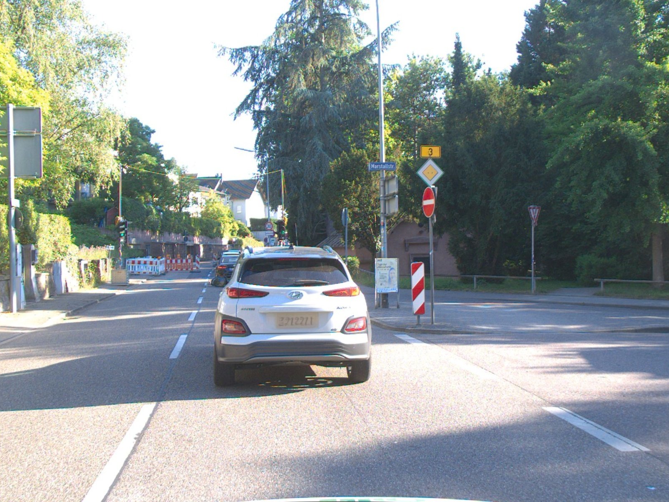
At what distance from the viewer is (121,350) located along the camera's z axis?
11.1 m

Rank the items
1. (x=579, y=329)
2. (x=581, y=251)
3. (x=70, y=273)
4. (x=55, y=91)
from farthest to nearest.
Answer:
(x=581, y=251) > (x=70, y=273) > (x=55, y=91) > (x=579, y=329)

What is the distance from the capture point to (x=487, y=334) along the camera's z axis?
12.8 meters

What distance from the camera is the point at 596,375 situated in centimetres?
841

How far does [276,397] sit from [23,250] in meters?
18.4

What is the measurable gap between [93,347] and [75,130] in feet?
52.3

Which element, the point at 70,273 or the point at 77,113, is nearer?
the point at 77,113

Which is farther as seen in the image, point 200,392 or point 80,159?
point 80,159

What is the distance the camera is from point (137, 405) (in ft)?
22.4

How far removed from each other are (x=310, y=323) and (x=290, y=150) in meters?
50.0

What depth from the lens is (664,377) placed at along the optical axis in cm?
840

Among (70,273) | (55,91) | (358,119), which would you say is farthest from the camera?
(358,119)

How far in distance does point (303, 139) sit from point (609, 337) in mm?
51525

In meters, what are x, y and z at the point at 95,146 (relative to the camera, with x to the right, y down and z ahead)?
(-9.09, -3.78, 25.64)

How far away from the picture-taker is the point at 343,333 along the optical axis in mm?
7016

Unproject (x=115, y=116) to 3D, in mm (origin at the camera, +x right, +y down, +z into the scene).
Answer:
(-8107, -4754, 25020)

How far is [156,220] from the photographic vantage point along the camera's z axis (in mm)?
72831

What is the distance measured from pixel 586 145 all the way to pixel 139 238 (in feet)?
162

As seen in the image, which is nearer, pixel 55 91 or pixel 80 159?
pixel 55 91

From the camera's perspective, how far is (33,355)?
10.9 metres

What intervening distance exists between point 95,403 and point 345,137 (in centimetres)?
5018

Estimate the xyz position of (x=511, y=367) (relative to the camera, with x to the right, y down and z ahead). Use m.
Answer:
(2.34, 1.47, 8.92)

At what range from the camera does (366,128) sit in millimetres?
56628
